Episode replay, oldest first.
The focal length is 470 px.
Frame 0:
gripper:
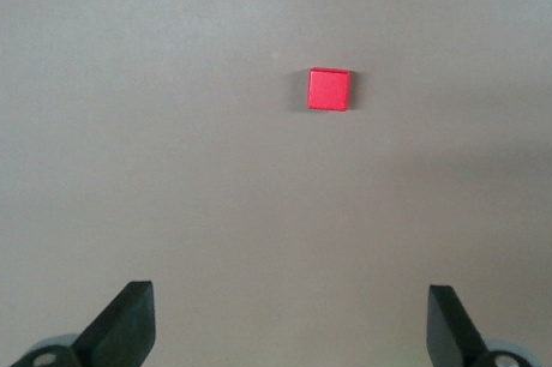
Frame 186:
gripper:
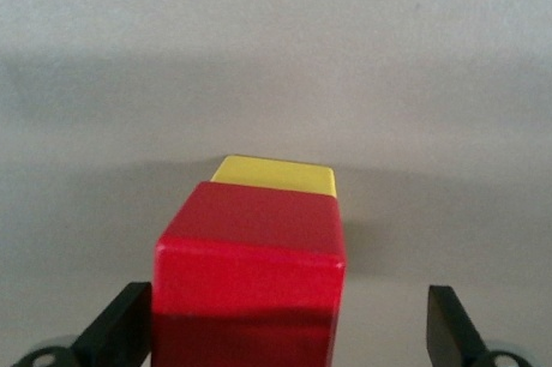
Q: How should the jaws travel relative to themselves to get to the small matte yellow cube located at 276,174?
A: 0.8 cm left, 4.4 cm up, 3.6 cm forward
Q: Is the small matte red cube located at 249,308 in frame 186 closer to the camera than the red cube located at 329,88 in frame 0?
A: Yes
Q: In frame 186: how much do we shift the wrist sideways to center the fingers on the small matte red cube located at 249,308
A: 0.9 cm left
